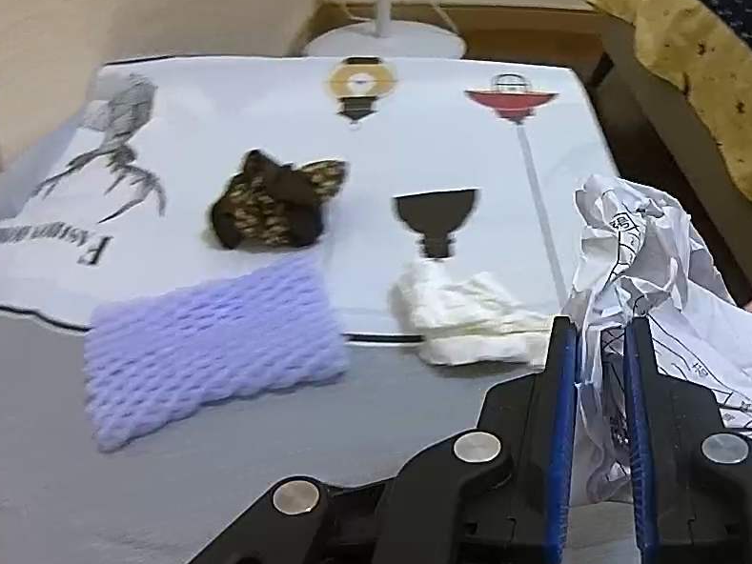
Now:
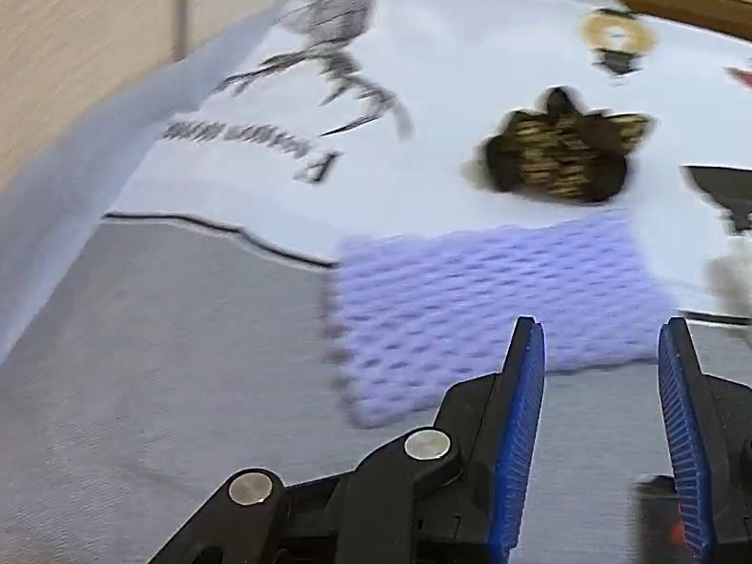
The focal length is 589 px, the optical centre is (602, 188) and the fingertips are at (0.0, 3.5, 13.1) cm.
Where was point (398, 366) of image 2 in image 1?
[120, 403]
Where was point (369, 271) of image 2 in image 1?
[110, 330]
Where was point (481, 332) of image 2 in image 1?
[178, 370]
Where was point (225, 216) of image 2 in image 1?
[25, 302]
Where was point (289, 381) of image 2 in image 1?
[60, 422]
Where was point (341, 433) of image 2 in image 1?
[95, 457]
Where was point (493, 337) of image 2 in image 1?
[185, 373]
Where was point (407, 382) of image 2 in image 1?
[124, 414]
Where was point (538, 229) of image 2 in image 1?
[237, 277]
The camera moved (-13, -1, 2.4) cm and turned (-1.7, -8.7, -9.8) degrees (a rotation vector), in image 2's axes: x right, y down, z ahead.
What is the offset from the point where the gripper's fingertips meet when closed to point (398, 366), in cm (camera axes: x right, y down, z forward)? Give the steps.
Match in image 1: (120, 403)
Lens distortion: too large to triangulate
Depth by eye ≈ 20.3 cm
Right of the camera ≈ -7.6 cm
Down from the camera ≈ 6.7 cm
From the fingertips = (right, down, depth) - fingertips = (-7.6, 6.7, 20.3) - (0.0, 3.5, 13.1) = (-7.6, 3.2, 7.2) cm
Between the fingers? no
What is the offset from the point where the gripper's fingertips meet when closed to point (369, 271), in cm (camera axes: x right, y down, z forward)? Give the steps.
Match in image 1: (110, 330)
Lens distortion: too large to triangulate
Depth by eye ≈ 23.2 cm
Right of the camera ≈ -9.8 cm
Down from the camera ≈ 3.5 cm
From the fingertips = (right, down, depth) - fingertips = (-9.8, 3.5, 23.2) - (0.0, 3.5, 13.1) = (-9.8, 0.0, 10.1) cm
Between the fingers? no
